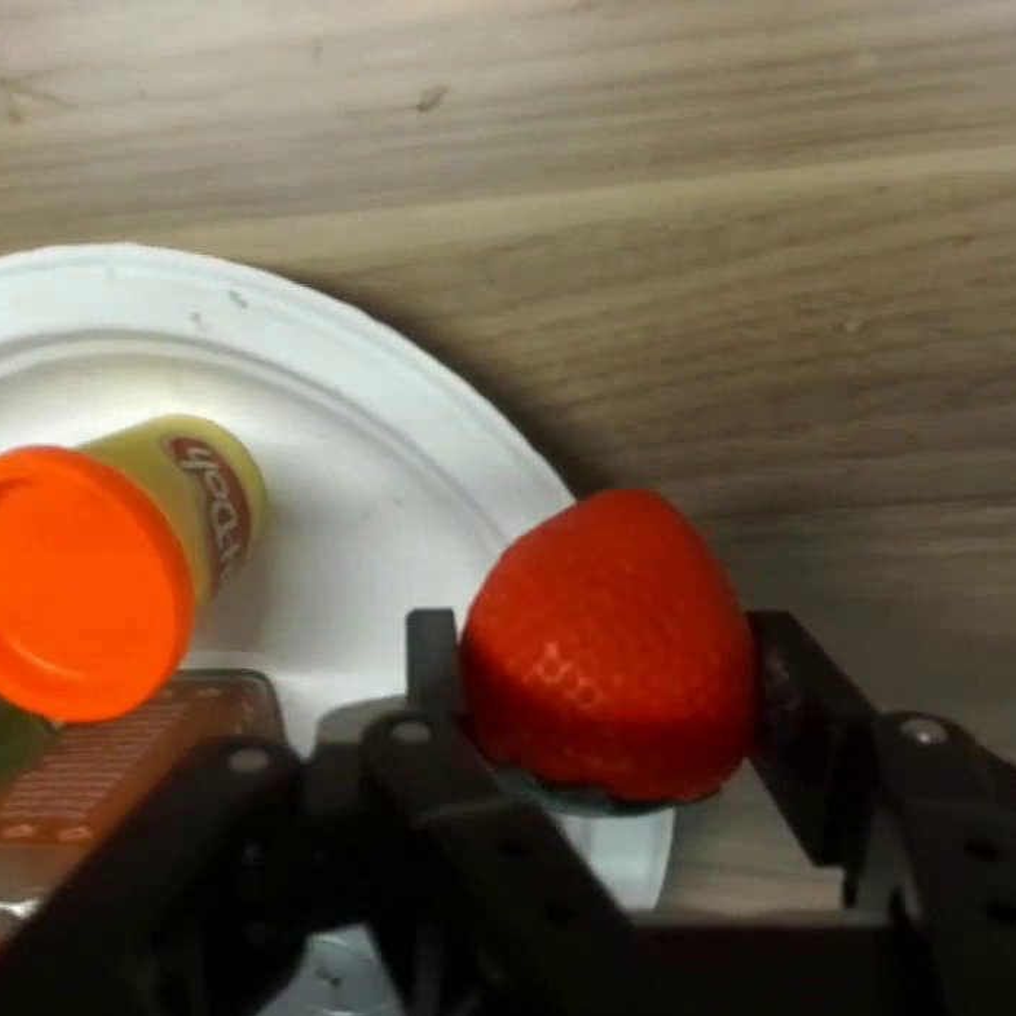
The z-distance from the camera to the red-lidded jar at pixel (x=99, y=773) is 0.206 m.
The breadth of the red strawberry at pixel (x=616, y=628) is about 0.042 m.
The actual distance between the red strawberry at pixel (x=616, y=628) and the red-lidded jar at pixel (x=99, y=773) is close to 0.112 m.
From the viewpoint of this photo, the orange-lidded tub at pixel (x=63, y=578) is 0.191 m away.
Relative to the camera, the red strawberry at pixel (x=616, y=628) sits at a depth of 0.147 m.
